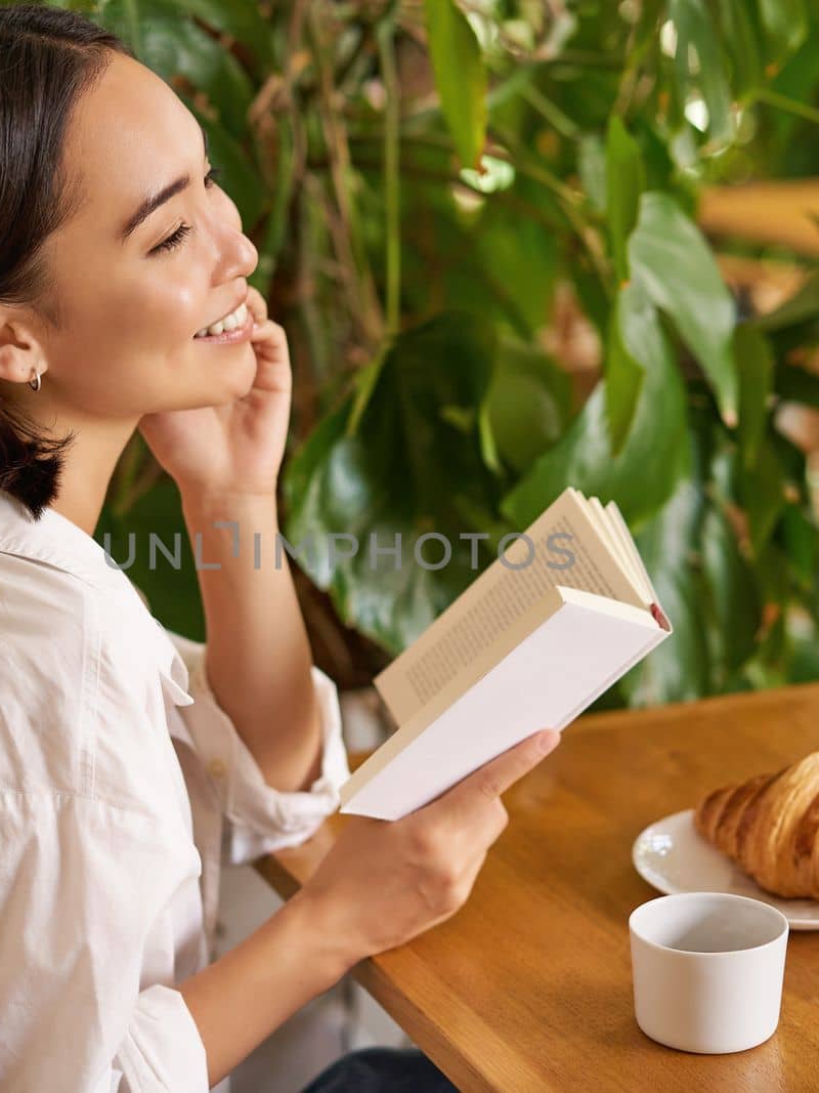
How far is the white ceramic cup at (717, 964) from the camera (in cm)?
92.2
